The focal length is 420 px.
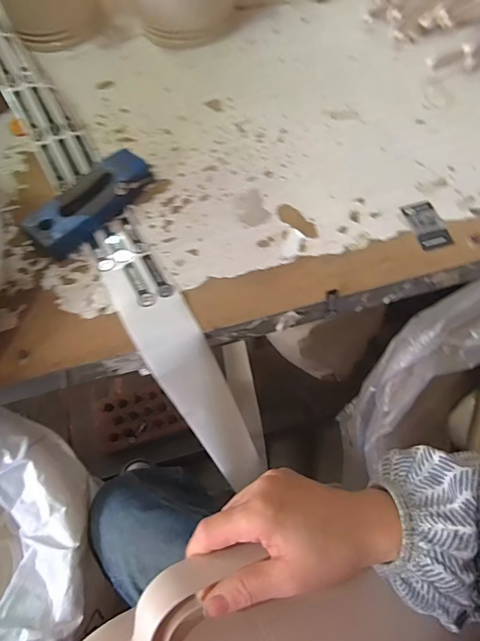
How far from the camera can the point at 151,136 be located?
50.6 centimetres

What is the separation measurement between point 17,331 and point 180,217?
0.19m

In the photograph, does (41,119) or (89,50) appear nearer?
(41,119)

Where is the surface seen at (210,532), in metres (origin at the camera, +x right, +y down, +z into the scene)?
(-0.018, 0.130, 0.261)

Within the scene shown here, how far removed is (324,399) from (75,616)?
60.5 cm

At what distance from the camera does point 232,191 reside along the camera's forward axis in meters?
0.45

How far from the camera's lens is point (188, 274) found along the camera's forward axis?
1.338 ft

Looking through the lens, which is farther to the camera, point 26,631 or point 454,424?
point 454,424

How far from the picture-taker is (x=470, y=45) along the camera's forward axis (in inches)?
19.36

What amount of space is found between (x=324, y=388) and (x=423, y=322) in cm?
44.5

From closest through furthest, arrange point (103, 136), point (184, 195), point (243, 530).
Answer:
point (243, 530) → point (184, 195) → point (103, 136)

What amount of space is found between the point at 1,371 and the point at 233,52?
19.32 inches

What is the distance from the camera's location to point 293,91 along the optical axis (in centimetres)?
52.7

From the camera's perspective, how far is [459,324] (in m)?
0.47

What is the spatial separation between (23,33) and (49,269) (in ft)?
1.33

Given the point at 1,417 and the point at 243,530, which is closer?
the point at 243,530

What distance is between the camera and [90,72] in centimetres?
56.4

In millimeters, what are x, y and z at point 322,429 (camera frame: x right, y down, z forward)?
(174, 230, 894)

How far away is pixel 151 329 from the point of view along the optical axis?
1.264ft

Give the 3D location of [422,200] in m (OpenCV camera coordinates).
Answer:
(0.187, -0.122, 0.434)

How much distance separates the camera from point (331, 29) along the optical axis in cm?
57.5

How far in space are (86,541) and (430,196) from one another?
1.683 ft

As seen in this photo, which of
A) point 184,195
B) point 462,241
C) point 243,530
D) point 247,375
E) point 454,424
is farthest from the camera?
point 247,375
